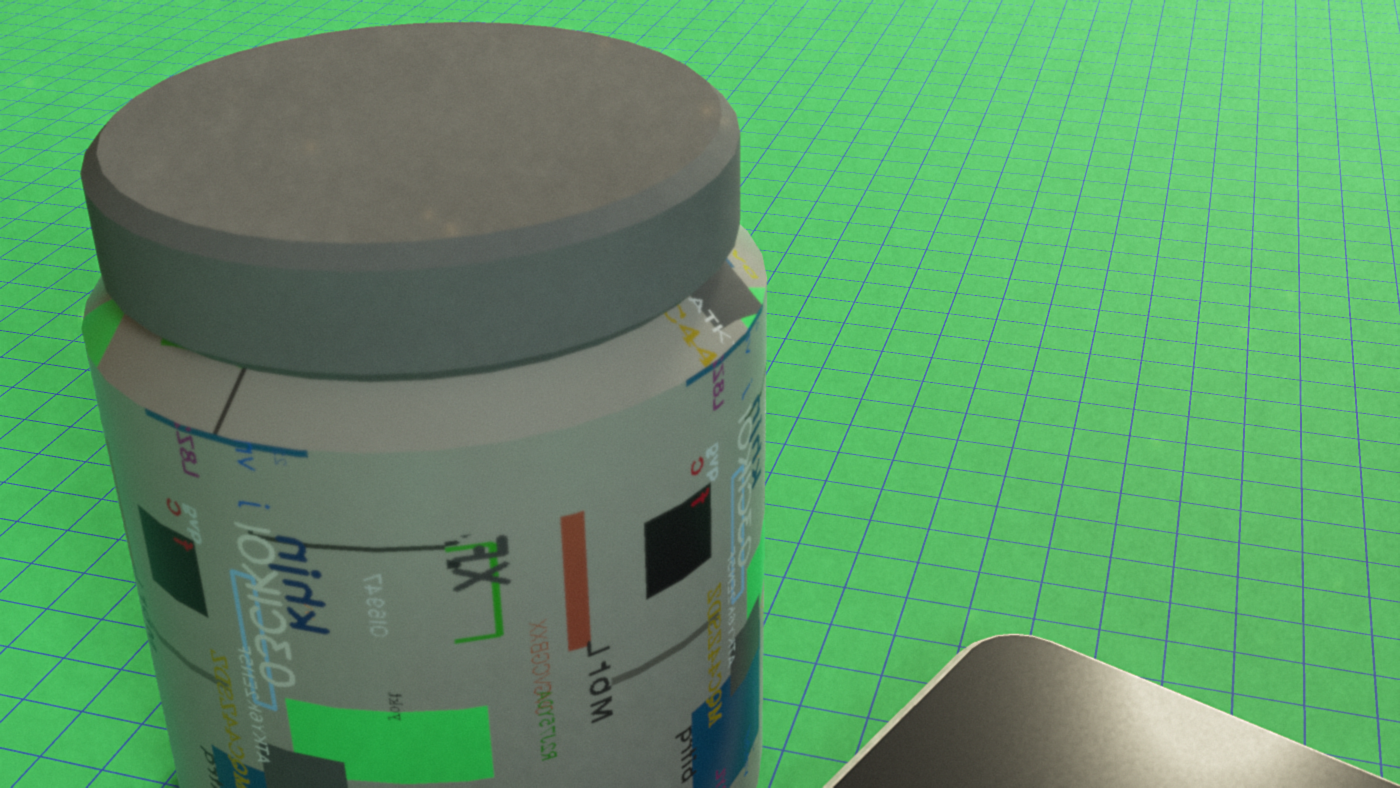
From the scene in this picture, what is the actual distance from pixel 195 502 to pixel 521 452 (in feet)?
0.116

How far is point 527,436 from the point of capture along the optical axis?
0.551ft

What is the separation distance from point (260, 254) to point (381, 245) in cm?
1.2

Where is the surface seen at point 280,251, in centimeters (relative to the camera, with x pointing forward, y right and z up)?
(16.1, -4.0, 1.3)

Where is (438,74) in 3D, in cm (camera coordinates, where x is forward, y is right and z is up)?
(20.2, -3.1, 3.8)

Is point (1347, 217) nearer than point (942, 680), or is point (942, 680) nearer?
point (942, 680)

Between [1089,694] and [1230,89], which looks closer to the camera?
[1089,694]

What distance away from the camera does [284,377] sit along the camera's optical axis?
6.65 inches

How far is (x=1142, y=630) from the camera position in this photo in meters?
0.266

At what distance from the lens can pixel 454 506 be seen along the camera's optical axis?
0.170 meters

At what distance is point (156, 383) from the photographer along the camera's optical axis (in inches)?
6.86

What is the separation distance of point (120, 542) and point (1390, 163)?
318 millimetres

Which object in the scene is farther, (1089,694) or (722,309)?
(1089,694)

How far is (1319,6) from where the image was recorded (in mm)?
545

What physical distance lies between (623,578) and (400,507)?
0.088 ft

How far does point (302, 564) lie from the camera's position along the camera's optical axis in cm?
17.4

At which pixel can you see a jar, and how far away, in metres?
(438,411), 0.167 metres

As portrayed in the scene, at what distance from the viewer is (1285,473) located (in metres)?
0.305
